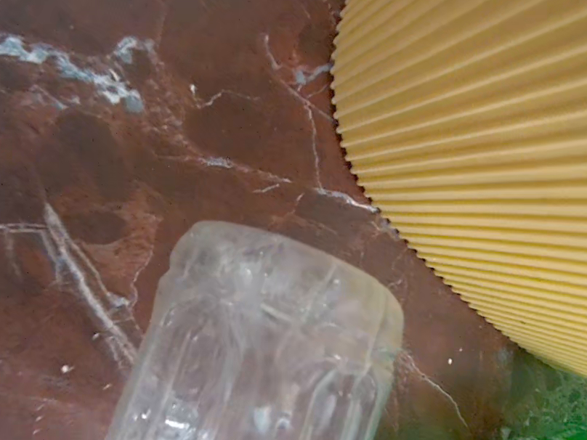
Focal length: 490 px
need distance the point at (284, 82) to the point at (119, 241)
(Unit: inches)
Approximately 2.8 inches.
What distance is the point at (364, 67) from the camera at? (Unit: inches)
The camera is 6.1 inches from the point at (364, 67).
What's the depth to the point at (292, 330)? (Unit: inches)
3.7 inches, roughly.
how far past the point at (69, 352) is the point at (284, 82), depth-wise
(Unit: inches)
About 1.3 inches further away.
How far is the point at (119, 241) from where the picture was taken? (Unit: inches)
That's 5.4 inches.
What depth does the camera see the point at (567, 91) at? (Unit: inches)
Somewhere near 4.0 inches.
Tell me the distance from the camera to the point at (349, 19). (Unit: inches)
Depth: 6.4 inches.
